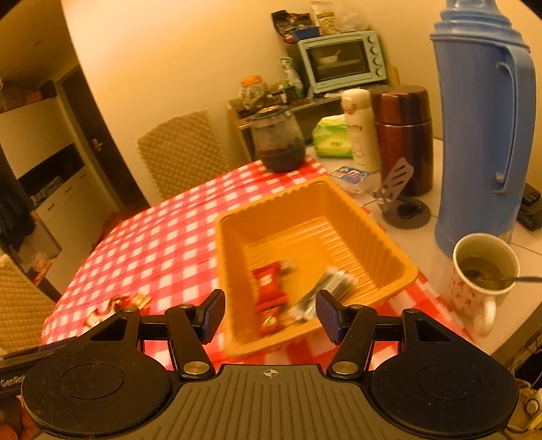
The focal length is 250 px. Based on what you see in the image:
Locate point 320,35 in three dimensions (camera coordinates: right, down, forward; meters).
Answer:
(0.255, -0.995, 0.959)

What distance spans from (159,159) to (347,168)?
1057 mm

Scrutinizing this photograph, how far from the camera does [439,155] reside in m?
0.498

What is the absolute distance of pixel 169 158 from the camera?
122.4 cm

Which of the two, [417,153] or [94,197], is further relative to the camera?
[94,197]

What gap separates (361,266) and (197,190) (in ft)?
1.857

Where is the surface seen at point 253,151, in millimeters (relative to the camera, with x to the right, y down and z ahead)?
(-77, -401, 1181)

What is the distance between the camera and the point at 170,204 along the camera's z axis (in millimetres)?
736

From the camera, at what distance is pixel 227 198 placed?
62.6cm

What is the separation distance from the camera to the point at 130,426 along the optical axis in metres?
0.033

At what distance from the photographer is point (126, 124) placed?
1.260m

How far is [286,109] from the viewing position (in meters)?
0.571

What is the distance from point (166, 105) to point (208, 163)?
471 mm

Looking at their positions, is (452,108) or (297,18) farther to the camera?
(297,18)

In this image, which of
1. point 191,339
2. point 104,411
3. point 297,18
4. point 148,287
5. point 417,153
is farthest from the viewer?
point 297,18

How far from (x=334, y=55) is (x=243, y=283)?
1.245 m

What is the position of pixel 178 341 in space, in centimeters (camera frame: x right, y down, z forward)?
(-2.8, 3.3, 6.9)

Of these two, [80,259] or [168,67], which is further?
[80,259]

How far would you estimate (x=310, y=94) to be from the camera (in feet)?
3.741

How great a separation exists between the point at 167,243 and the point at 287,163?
0.353 meters

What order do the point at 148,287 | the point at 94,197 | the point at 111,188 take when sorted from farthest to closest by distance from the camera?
the point at 111,188, the point at 94,197, the point at 148,287

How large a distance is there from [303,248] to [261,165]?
404 millimetres

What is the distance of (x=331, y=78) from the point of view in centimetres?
108.0
